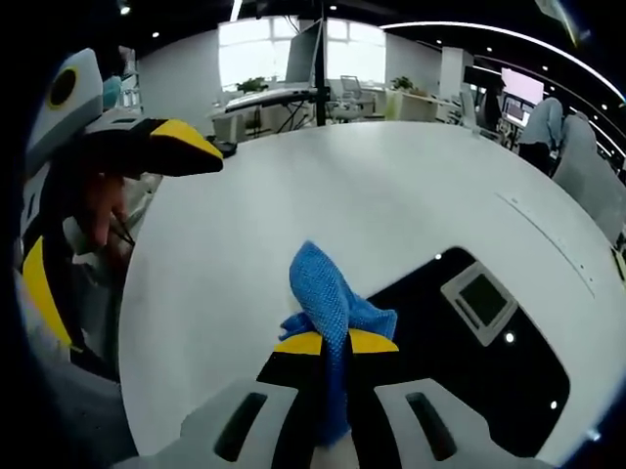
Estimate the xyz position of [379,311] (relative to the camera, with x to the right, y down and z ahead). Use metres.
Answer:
(0.034, 0.046, 0.122)

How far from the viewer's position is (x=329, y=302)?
109 mm

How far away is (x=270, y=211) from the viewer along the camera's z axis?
23.7cm

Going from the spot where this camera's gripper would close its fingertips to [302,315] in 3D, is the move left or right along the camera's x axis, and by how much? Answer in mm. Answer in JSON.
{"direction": "left", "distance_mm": 26}

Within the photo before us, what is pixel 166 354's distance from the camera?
111 mm

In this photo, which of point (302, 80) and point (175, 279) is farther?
point (302, 80)

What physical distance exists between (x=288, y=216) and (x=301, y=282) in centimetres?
12.4

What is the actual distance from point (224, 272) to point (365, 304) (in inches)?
5.07

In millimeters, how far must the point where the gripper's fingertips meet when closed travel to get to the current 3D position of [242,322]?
76

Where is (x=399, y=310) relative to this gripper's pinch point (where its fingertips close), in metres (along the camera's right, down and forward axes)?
(0.043, -0.003, 0.010)

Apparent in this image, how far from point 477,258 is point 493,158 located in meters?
0.494

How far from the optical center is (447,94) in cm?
384.8

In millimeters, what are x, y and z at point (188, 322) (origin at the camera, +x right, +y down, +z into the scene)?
(-114, 71, 134)

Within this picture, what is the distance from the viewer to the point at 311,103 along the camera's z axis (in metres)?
0.653

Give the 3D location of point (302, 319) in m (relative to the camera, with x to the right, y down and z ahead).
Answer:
(-0.014, 0.052, 0.126)

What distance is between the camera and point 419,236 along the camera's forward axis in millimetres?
200

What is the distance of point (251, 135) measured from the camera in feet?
9.896

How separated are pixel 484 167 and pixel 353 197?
1.238 feet

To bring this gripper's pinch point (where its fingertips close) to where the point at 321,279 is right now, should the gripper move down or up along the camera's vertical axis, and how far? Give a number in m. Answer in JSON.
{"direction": "up", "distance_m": 0.031}

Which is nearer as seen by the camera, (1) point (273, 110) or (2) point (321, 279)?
(2) point (321, 279)

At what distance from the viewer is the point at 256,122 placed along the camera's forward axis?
296.6 cm

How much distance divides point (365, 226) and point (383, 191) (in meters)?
0.080

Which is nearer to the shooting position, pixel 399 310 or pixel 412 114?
pixel 399 310

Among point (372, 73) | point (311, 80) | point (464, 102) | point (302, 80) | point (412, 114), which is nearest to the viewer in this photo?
point (311, 80)

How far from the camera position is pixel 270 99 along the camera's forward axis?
1.548ft

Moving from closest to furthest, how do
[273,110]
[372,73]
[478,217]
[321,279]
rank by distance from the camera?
[321,279] < [478,217] < [273,110] < [372,73]

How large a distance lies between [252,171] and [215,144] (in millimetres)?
177
